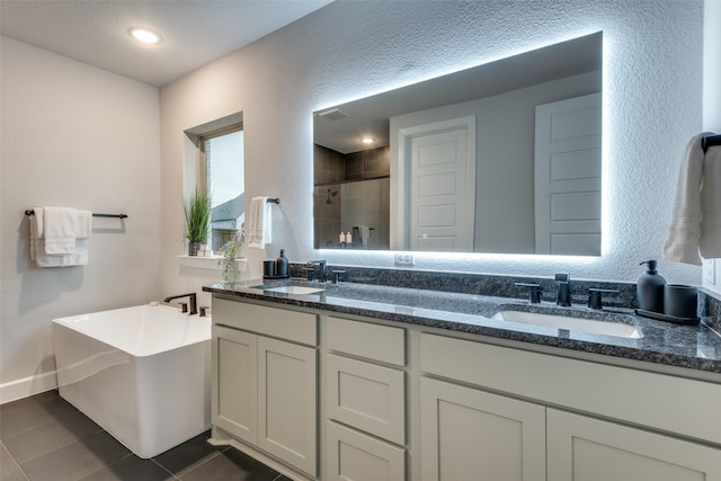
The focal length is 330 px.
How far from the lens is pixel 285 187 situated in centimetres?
235

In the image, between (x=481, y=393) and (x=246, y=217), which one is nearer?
(x=481, y=393)

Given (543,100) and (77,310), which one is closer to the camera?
(543,100)

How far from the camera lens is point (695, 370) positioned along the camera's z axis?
77 cm

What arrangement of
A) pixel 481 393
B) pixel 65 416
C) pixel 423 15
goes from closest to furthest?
pixel 481 393 < pixel 423 15 < pixel 65 416

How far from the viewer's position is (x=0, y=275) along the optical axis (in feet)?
7.88

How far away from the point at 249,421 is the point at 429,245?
4.21 feet

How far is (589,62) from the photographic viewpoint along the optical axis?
1351 mm

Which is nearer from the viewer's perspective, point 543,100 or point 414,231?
point 543,100

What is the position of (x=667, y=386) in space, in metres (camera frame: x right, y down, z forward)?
(0.73, 0.35, 0.80)

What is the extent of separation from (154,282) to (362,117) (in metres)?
2.64

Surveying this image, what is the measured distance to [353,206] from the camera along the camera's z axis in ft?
6.71

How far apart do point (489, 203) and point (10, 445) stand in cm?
288

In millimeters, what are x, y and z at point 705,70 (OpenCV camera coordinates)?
(1192, -587, 1154)

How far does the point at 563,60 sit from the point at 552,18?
0.20m

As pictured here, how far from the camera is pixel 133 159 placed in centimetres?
309

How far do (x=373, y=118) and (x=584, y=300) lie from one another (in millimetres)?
1392

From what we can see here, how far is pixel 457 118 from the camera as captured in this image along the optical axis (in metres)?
1.67

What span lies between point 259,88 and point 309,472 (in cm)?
244

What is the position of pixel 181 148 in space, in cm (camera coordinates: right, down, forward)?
(-164, -85, 307)

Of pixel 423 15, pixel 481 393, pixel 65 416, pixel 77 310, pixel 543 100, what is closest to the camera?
pixel 481 393

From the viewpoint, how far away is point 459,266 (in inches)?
66.2

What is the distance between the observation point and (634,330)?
42.3 inches
